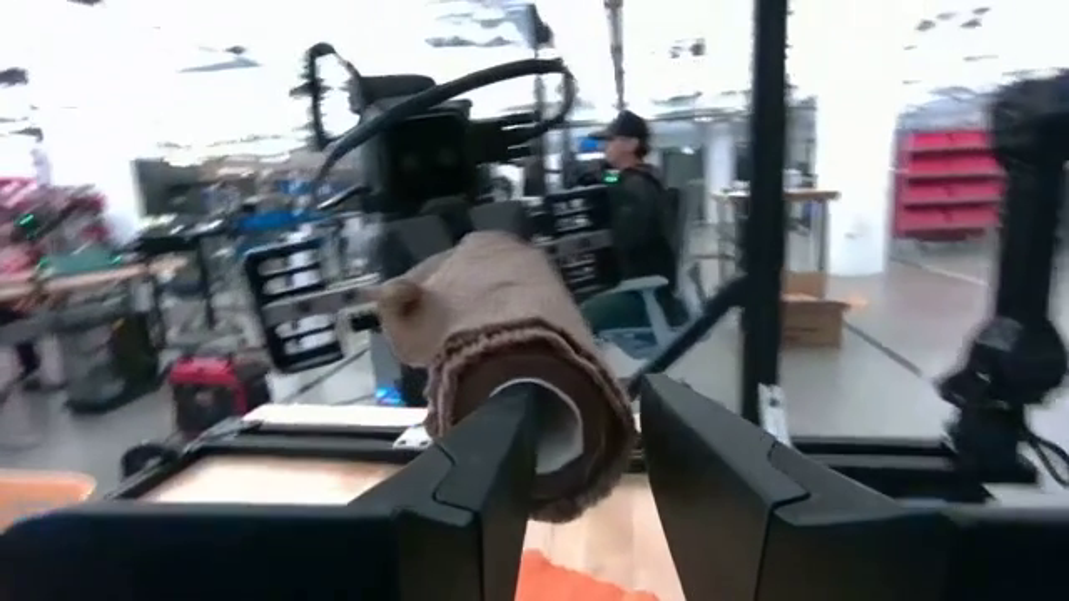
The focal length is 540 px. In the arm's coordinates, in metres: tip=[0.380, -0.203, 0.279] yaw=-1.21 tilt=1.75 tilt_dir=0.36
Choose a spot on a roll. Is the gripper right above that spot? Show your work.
Roll: at (518, 359)
Going straight down, the gripper lands at: (587, 418)
Gap right in the picture ≈ -0.013 m
Gap up in the picture ≈ -0.005 m (measured in the arm's xy plane; from this camera angle, the point appears above the landing spot)
Picture right, in the arm's axes = (cos(yaw), sin(yaw)) = (cos(-1.21), sin(-1.21)) = (0.353, -0.936)
Picture up, in the arm's axes = (-sin(yaw), cos(yaw)) = (0.936, 0.353)
Move = gap right × picture right + gap up × picture up = -0.013 × (0.353, -0.936) + (-0.005) × (0.936, 0.353) = (-0.009, 0.010) m
Target = tip + move = (0.380, -0.203) + (-0.009, 0.010) = (0.371, -0.193) m
Length of the move = √((-0.009)² + 0.010²) = 0.013 m
Lined up (within 0.02 m)? 0.013 < 0.02, so yes
